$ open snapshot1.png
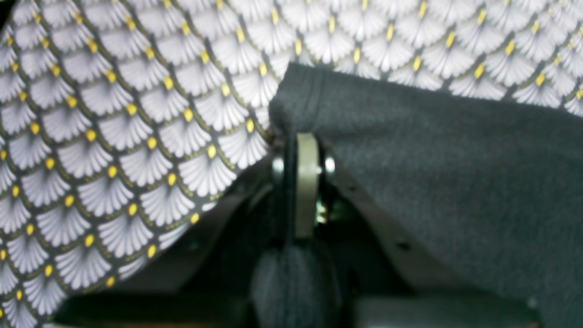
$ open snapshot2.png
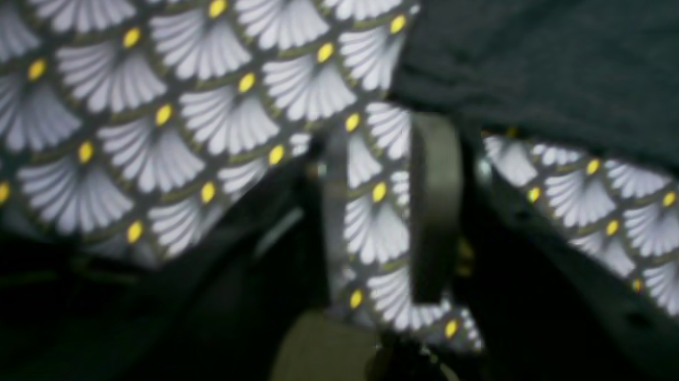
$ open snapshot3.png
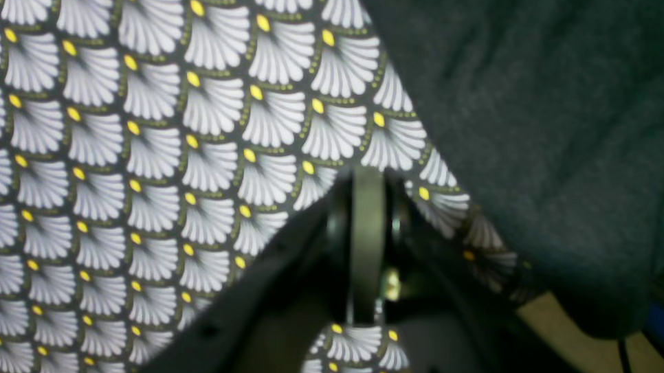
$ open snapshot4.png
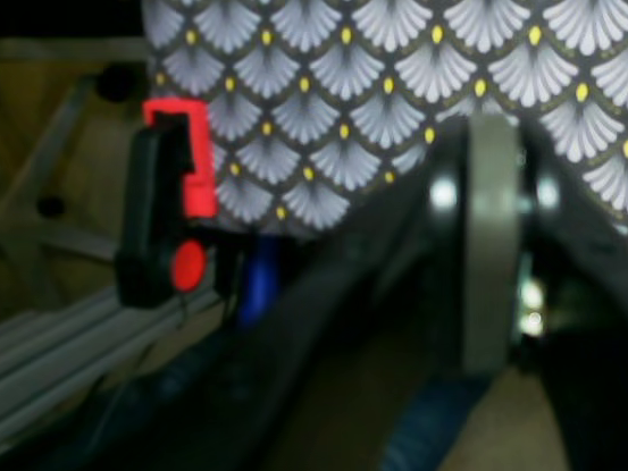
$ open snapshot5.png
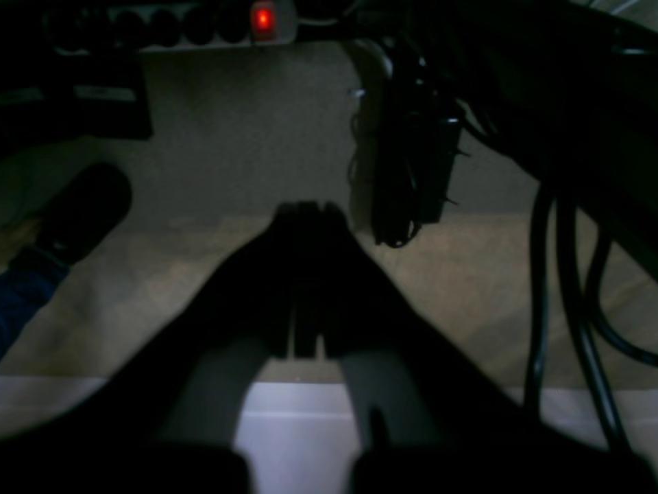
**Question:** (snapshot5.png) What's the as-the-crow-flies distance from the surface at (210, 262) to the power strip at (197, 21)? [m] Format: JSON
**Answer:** {"answer_m": 0.513}

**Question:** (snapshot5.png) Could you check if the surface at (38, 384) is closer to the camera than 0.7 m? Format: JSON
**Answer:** {"answer": false}

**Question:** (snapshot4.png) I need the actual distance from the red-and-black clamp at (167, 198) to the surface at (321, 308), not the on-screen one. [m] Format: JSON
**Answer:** {"answer_m": 0.231}

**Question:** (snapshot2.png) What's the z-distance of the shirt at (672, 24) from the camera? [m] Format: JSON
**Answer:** {"answer_m": 0.170}

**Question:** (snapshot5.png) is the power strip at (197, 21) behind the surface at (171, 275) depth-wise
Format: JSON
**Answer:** {"answer": false}

